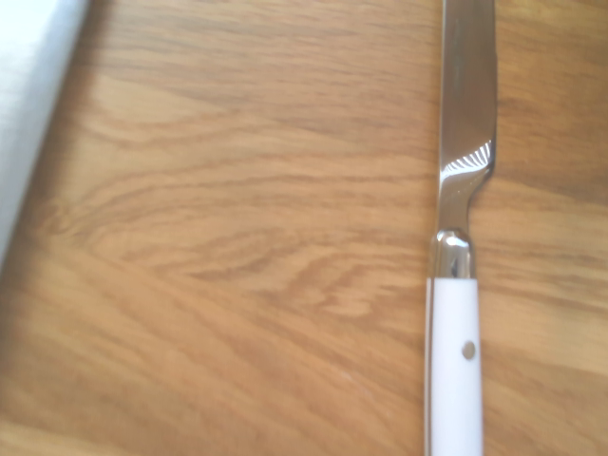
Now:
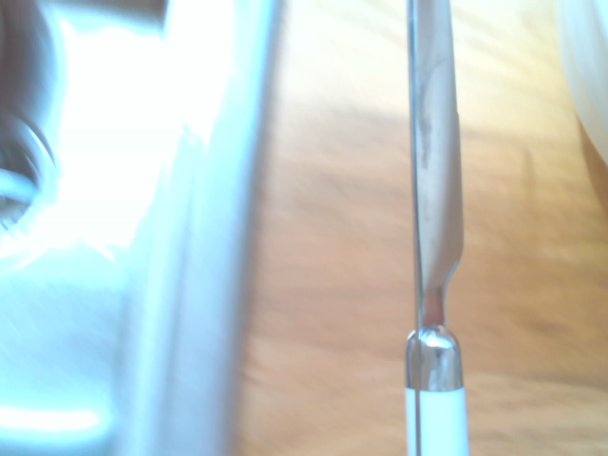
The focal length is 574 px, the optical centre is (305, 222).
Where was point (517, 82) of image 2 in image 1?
out of view
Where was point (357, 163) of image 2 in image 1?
out of view
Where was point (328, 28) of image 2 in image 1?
out of view
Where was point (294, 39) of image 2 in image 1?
out of view
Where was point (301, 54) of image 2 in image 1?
out of view
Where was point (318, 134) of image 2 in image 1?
out of view
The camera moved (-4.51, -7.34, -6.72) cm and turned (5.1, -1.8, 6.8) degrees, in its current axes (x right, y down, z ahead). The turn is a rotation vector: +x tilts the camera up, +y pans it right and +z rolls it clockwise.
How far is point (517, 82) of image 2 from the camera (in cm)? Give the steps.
Same point in image 1: out of view, so can't triangulate
Depth ~ 25.5 cm
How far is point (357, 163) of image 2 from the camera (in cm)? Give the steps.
Same point in image 1: out of view, so can't triangulate
Depth ~ 25.1 cm
